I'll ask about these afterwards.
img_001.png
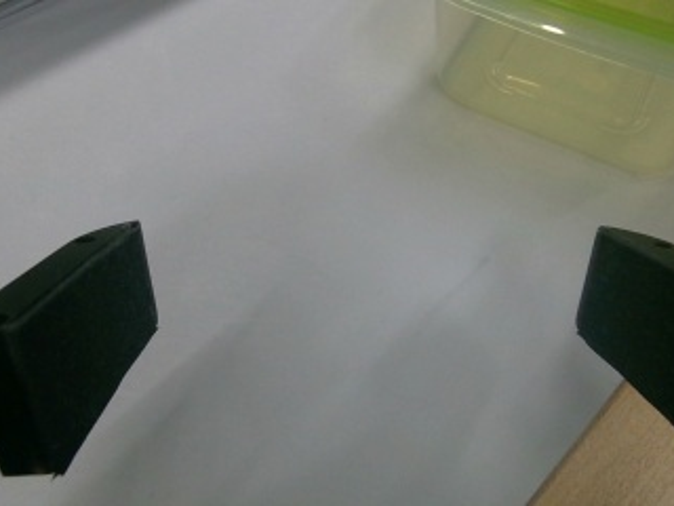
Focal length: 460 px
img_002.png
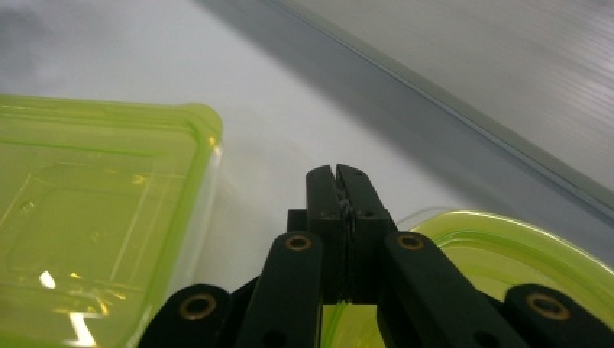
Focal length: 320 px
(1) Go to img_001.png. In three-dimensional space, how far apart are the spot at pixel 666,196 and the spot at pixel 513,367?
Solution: I'd say 8.0 cm.
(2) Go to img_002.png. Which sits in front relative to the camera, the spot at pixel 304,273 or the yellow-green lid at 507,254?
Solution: The spot at pixel 304,273 is closer to the camera.
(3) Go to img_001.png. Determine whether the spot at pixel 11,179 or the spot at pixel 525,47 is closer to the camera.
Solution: The spot at pixel 11,179 is closer to the camera.
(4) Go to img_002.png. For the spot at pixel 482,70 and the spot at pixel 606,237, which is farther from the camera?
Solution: I think the spot at pixel 482,70.
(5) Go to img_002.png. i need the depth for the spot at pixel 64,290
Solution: The depth is 16.3 cm.
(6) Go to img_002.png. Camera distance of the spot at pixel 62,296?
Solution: The camera is 16.2 cm from the spot at pixel 62,296.
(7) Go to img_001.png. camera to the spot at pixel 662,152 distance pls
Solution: Approximately 15.3 cm.
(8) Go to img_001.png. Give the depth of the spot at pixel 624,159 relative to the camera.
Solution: Depth: 15.1 cm.
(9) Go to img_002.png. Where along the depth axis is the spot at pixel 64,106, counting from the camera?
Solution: It's roughly 21.8 cm from the lens.
